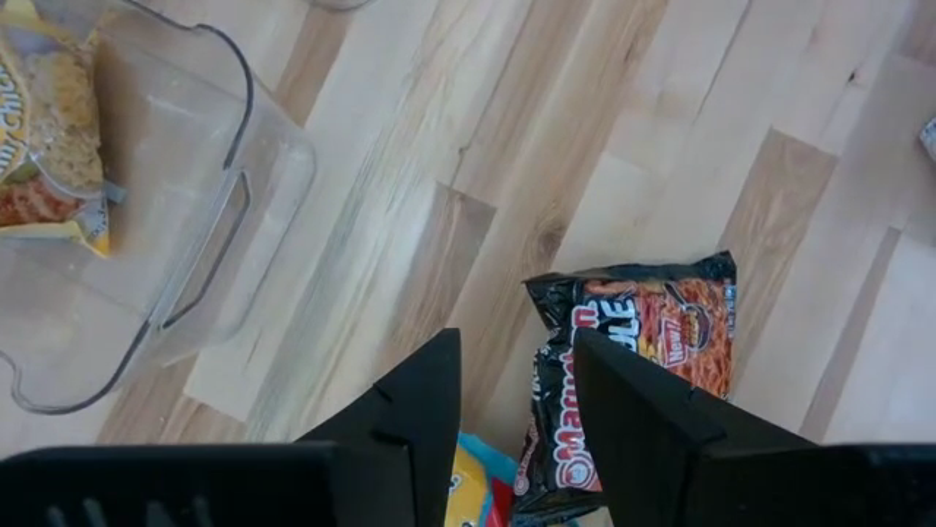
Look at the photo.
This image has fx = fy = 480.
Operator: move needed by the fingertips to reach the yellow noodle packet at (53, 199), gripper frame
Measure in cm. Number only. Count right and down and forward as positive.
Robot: (-23.6, -0.4, 15.2)
